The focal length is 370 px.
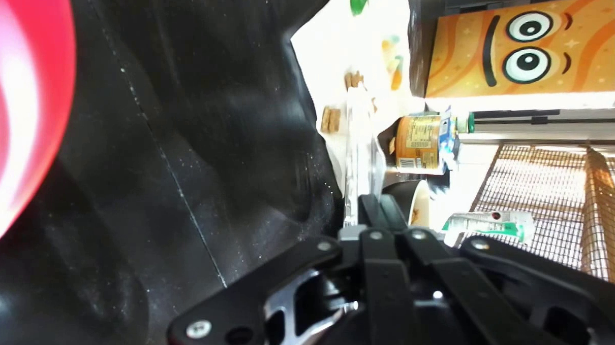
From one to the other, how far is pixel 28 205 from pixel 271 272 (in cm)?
8.7

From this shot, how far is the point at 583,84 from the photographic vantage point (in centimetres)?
58.4

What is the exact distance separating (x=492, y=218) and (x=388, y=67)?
692 millimetres

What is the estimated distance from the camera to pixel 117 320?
0.156m

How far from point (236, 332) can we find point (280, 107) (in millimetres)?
189

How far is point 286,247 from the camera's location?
273mm

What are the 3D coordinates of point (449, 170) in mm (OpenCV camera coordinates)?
(213, -3, 559)

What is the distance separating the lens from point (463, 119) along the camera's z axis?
31.97 inches

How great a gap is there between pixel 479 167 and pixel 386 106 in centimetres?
226.1

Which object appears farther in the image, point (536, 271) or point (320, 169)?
point (320, 169)

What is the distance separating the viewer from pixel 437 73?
0.694 meters

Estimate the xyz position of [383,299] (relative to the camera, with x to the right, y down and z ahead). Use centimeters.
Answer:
(1.8, 3.0, 8.8)

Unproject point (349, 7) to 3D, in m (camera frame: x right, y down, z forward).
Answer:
(0.039, -0.155, 0.351)

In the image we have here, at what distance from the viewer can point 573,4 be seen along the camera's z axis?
24.40 inches

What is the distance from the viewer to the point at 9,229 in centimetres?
12.1

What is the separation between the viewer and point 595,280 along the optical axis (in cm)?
10.2

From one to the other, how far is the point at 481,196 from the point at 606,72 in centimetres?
175.1

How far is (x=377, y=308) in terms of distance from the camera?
0.085 meters

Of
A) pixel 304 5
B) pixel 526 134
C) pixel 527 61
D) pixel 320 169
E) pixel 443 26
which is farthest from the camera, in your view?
pixel 526 134

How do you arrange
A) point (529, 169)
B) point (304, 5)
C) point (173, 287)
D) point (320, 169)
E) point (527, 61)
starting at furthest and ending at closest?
point (529, 169)
point (527, 61)
point (320, 169)
point (304, 5)
point (173, 287)

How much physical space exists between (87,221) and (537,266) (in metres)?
0.156

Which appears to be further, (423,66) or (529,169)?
(529,169)
